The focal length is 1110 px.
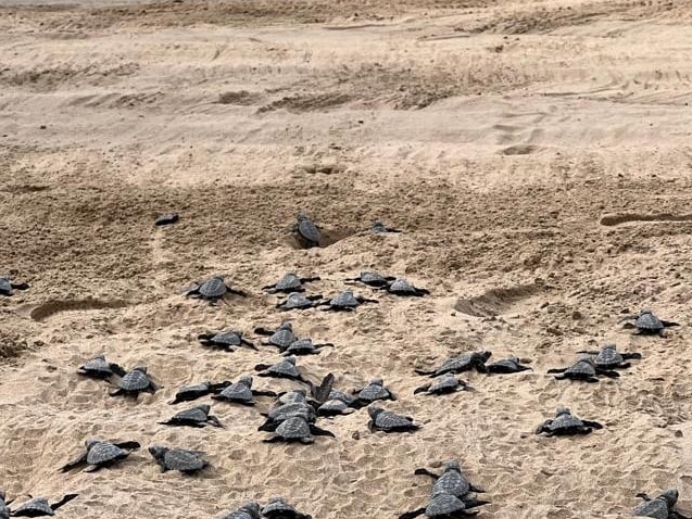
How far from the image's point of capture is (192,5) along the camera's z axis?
10.9m

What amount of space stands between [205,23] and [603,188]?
488 cm

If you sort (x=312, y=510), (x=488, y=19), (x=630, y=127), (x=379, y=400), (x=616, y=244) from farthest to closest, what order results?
(x=488, y=19), (x=630, y=127), (x=616, y=244), (x=379, y=400), (x=312, y=510)

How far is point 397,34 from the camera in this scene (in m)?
9.75

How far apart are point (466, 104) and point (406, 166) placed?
1.28 meters

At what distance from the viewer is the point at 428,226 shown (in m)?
6.07

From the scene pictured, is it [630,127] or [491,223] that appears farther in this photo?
[630,127]

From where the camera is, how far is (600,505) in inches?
135

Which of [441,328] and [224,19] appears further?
[224,19]

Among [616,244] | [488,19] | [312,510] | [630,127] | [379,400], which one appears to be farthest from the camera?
[488,19]

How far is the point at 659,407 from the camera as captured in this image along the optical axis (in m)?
4.05

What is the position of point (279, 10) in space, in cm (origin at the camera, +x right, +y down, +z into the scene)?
(-63, -239, 1061)

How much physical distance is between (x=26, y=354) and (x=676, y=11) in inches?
298

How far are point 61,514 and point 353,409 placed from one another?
116cm

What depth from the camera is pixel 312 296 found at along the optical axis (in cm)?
516

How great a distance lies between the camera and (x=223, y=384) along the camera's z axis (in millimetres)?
4253

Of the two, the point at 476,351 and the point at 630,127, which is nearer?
the point at 476,351

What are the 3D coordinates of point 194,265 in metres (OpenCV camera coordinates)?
(-0.76, 0.03, 5.59)

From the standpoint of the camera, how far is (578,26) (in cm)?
982

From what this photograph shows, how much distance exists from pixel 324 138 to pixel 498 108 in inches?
53.4

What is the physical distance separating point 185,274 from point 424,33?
4.94 meters

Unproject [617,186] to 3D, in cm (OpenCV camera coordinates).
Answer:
(160, -43, 654)

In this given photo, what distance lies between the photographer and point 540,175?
22.2ft
